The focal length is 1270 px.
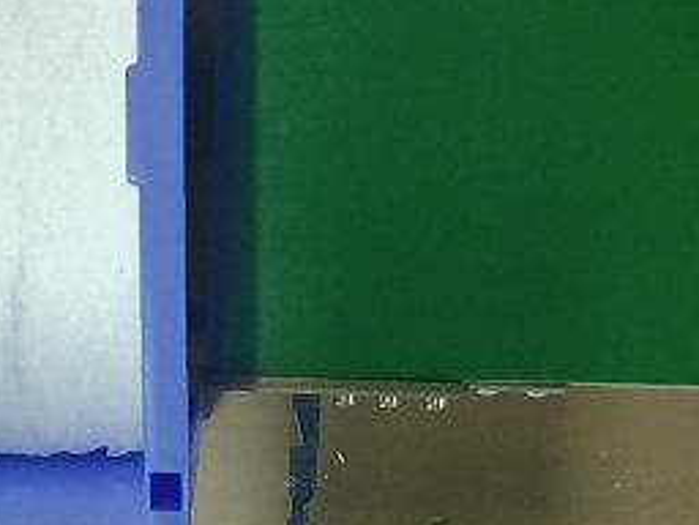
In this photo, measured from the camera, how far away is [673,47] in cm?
40.2

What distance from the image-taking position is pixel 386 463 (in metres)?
0.470

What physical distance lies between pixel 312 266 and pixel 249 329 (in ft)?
0.089

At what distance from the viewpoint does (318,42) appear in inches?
15.40

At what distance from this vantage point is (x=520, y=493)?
0.475m

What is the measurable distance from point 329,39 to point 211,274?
78 mm

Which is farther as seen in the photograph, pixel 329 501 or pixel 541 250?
pixel 329 501

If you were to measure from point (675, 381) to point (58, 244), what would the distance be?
0.665 feet

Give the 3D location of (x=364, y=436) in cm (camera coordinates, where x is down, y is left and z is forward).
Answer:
(6.4, -0.6, 46.8)

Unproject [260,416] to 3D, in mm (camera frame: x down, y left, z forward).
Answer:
(57, 32, 465)

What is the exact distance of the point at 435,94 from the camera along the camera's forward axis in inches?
15.56

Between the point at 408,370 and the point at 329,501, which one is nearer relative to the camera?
the point at 408,370

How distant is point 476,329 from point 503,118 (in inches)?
2.50

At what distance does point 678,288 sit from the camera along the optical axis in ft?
1.323

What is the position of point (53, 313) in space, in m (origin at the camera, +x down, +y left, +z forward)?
(0.017, 0.101, 0.425)

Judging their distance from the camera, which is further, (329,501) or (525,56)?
(329,501)

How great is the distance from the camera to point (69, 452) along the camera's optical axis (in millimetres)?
427

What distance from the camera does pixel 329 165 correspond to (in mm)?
393

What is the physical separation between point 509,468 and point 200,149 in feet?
0.555

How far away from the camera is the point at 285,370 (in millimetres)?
393

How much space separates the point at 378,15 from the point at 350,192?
0.053 meters
